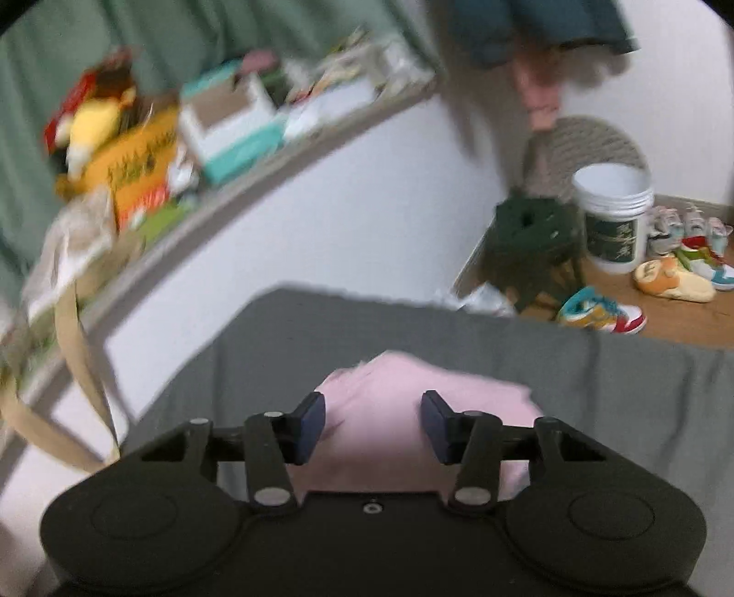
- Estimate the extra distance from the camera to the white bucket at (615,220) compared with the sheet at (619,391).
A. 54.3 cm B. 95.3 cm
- A
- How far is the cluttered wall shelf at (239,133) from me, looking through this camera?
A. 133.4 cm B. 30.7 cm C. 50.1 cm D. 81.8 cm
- C
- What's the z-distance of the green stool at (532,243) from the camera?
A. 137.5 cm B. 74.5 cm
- B
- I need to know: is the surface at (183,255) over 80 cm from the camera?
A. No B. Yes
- A
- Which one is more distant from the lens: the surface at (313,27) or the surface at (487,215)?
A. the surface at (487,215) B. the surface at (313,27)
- A
